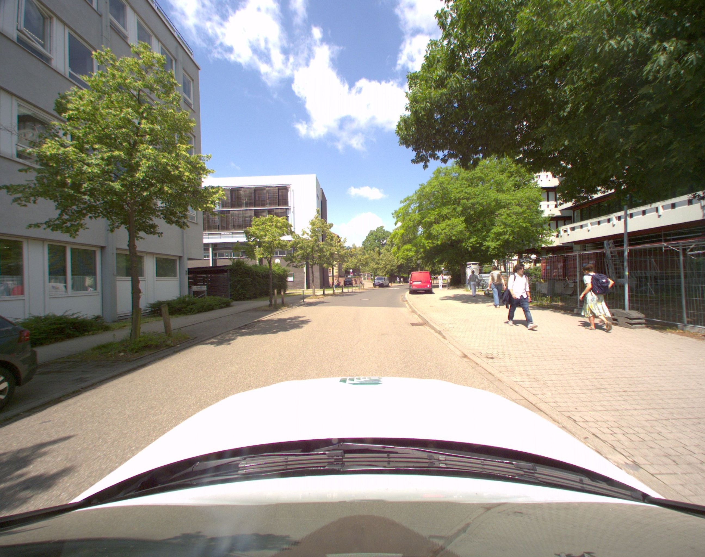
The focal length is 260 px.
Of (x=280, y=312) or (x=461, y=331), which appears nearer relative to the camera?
(x=461, y=331)

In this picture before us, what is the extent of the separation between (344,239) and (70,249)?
2005cm

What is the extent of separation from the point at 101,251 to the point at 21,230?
275 centimetres

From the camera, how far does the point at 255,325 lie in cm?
941

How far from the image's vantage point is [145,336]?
622 centimetres

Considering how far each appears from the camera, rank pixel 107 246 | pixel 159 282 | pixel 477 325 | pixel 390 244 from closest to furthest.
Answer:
pixel 477 325 → pixel 107 246 → pixel 159 282 → pixel 390 244

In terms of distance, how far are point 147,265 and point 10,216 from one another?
5417 mm

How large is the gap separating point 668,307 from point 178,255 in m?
21.8

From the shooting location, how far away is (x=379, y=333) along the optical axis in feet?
23.8

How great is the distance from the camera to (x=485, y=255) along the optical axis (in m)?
31.4

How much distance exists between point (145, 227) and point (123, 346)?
3.22m

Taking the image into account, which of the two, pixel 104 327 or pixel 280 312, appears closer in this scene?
pixel 104 327

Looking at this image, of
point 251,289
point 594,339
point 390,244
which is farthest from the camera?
point 390,244

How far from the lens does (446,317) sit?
8973 millimetres

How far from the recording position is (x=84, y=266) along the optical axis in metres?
10.6

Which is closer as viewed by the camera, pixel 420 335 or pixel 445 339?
pixel 445 339

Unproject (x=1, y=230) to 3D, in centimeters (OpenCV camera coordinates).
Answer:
(-1032, -133, 765)

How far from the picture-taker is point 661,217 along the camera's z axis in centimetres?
2408

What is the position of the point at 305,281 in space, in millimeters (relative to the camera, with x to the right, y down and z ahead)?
(-7899, 675, 40286)

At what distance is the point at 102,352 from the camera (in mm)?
5849

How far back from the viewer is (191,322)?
10093 mm

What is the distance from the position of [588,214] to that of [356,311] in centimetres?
3906

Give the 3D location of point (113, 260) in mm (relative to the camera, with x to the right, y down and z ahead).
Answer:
(-10182, -660, 11019)
